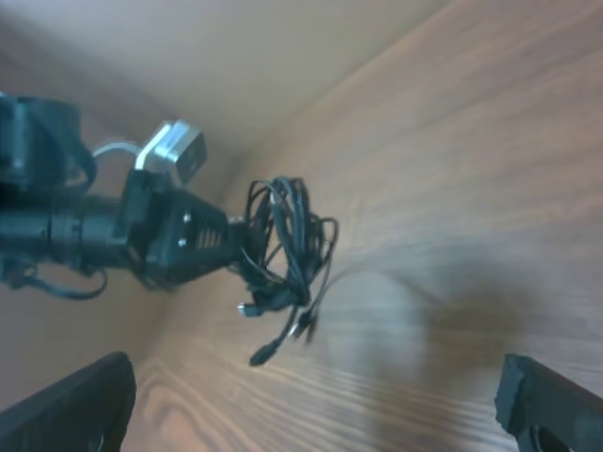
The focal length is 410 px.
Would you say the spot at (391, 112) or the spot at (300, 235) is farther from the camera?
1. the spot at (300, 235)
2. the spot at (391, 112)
2.
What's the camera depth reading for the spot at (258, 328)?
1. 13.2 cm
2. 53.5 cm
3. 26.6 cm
2.
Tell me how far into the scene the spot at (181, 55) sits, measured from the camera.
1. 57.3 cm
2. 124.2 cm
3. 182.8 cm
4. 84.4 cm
4.
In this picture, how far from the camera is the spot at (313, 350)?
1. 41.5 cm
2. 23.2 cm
1.
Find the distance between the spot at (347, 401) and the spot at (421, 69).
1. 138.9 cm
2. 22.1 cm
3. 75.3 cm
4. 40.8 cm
4.
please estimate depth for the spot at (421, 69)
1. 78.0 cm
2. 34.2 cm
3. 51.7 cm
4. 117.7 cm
3.
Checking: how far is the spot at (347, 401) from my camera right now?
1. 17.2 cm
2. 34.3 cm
2.
